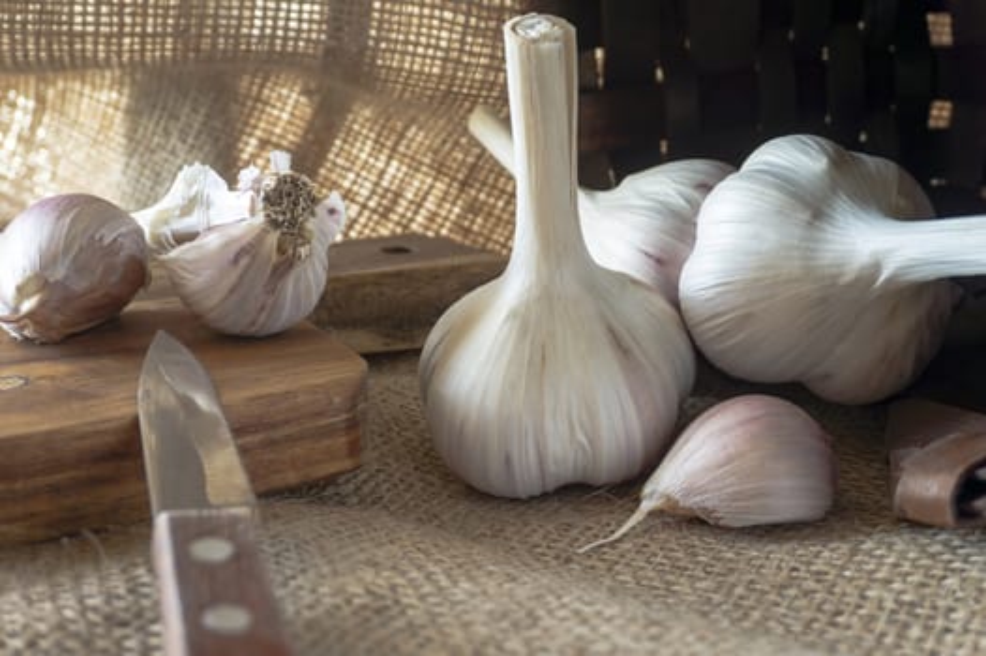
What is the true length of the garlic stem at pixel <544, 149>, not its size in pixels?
5.5 cm
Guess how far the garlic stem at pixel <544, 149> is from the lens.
46.5 cm
